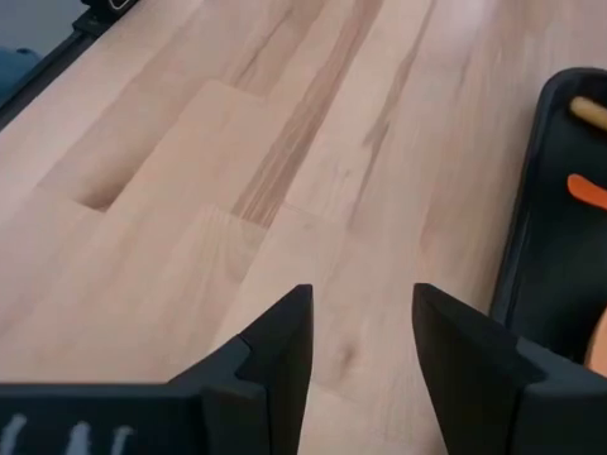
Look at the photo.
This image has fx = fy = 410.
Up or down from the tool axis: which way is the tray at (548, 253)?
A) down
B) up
A
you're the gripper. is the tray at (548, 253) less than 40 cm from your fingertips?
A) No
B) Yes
B
